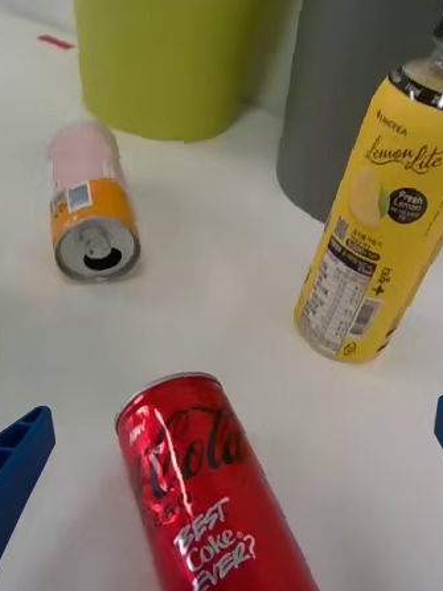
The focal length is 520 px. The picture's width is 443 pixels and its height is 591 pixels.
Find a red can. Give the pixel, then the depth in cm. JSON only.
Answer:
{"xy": [217, 518], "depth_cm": 18.8}

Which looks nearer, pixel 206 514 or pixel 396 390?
pixel 206 514

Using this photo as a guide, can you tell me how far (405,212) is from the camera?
0.24 m

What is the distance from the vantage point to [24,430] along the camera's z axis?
5.43 inches

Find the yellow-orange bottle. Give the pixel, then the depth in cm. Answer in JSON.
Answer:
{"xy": [398, 202], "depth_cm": 24.3}

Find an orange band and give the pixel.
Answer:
[94,205]

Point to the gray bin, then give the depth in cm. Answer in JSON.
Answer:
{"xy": [393, 40], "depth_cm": 32.4}

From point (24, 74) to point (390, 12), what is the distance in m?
0.41

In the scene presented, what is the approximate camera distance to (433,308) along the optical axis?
378 millimetres

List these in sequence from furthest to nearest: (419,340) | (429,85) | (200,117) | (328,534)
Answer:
(200,117) > (419,340) > (328,534) > (429,85)

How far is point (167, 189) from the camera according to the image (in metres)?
0.43

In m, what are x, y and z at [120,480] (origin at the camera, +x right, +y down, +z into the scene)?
(-0.046, 0.085, 0.247)

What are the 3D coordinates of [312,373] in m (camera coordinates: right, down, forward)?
(0.055, 0.047, 0.314)

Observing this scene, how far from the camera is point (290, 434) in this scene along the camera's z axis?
280 millimetres

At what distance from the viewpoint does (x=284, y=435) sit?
10.98 inches

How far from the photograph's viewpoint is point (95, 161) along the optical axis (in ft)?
1.14

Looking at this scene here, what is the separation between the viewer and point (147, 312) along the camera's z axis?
328 mm

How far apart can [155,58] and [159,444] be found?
35.9cm

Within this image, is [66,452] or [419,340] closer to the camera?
[66,452]

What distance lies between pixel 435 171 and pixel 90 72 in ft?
1.23

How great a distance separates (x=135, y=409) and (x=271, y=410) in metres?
0.09
